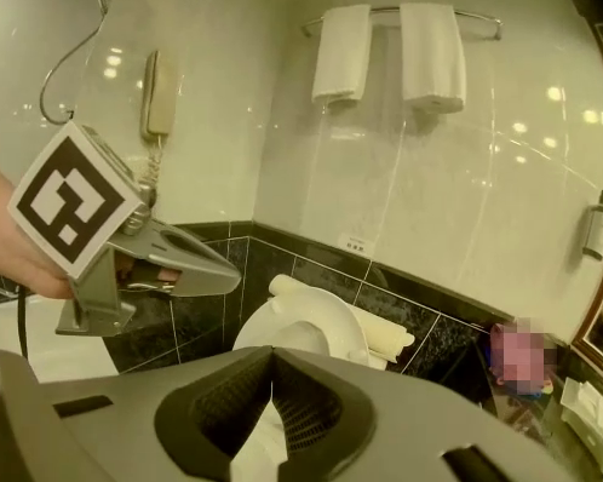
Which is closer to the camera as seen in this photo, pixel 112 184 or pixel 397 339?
pixel 112 184

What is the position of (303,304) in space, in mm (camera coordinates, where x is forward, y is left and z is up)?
(397, -6, -142)

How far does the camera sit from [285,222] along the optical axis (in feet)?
2.051

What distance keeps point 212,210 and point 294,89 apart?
502mm

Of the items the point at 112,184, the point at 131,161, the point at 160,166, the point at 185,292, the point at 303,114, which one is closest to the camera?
the point at 112,184

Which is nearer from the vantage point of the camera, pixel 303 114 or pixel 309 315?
pixel 309 315

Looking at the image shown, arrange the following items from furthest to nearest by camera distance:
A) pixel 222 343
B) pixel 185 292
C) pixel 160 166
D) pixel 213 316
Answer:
pixel 222 343, pixel 213 316, pixel 160 166, pixel 185 292

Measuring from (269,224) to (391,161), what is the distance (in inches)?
17.19

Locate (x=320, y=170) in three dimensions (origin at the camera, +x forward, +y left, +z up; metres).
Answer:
(0.540, -0.059, 0.213)

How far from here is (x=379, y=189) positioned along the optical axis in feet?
1.532

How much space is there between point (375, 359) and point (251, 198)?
65.3cm

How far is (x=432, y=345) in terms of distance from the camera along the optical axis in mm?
420

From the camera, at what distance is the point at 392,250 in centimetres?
46.7

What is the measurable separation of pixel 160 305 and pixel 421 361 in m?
0.810

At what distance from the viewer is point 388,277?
1.566ft

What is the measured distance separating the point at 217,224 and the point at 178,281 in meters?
0.483

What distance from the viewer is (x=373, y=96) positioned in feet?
1.419

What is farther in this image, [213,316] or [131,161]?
[213,316]

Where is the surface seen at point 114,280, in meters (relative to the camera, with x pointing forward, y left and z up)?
(0.078, 0.117, -0.023)

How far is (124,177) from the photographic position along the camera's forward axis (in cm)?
7.4

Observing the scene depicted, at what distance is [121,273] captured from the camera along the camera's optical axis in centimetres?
9.1

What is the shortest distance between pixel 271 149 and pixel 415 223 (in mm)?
512

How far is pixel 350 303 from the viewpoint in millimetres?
537
